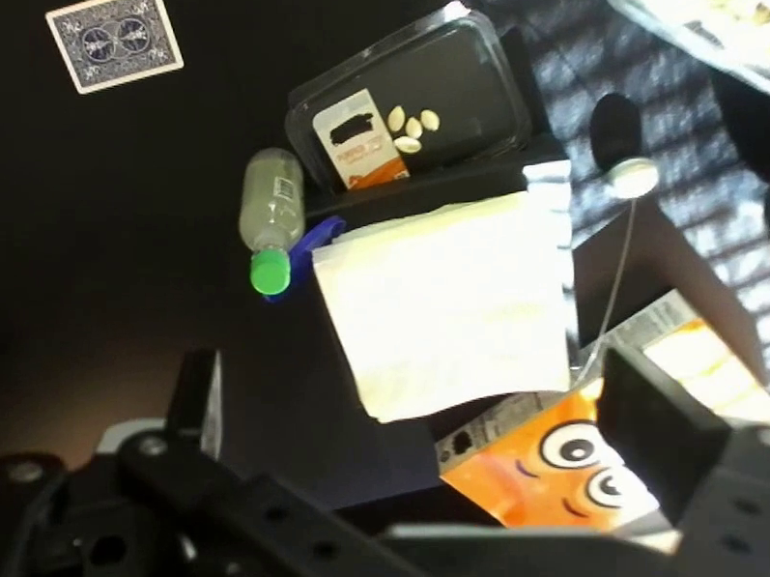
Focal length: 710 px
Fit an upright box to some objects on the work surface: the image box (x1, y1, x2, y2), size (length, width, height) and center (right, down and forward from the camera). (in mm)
bottle with green cap: [239, 148, 304, 296]; [44, 34, 171]; [-82, -62, 513] mm

